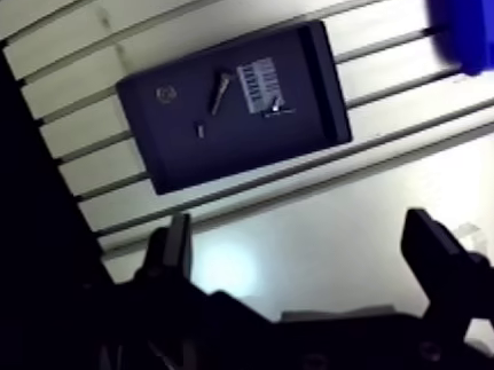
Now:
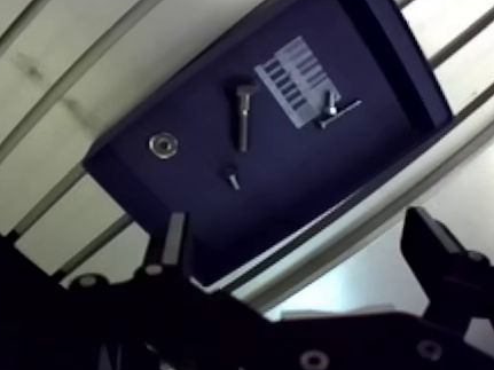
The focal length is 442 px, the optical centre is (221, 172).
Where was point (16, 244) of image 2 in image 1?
[41, 129]
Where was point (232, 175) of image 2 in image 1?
[200, 126]
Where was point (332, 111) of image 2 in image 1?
[275, 109]
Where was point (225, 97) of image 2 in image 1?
[213, 77]
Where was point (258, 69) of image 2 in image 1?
[239, 68]
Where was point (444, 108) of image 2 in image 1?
[347, 130]
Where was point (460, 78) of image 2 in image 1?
[369, 120]
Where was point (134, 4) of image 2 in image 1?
[181, 4]
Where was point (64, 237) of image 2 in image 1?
[77, 134]
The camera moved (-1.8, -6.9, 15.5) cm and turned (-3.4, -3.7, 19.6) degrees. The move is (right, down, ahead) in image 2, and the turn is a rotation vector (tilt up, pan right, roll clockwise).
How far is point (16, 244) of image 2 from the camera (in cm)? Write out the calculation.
Same point in image 1: (41, 129)
Lens distortion: too large to triangulate
Depth by eye ≈ 32.1 cm
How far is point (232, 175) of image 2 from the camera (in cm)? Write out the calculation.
Same point in image 1: (200, 126)
Lens distortion: small
Without the rotation = (200, 126) rotated by (3.4, 3.7, -19.6) degrees = (209, 105)
Shift in y = 105 - 175 = -70 px
Pixels from centre = 105 - 172 = -67 px
Depth = (focal length * move down - pixels from centre * move ahead) / shift = (442 * (-6.9) - (-67) * 15.5) / (-70) = (-3049.8 - (-1038.5)) / (-70) = -2011.3 / (-70) = 28.7 cm
